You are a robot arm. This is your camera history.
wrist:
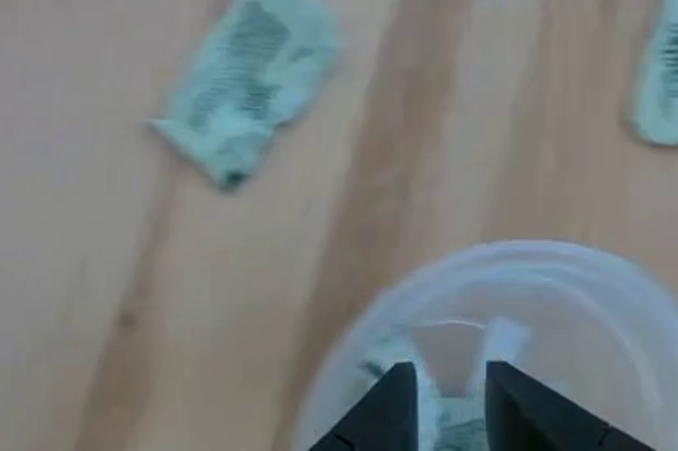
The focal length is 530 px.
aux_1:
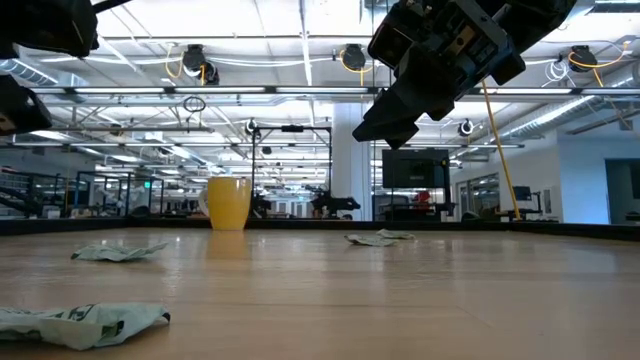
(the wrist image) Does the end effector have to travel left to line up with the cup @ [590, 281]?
No
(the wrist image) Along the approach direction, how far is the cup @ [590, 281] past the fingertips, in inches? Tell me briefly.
The remaining forward travel before the fingers are even with the cup @ [590, 281] is 2.5 inches.
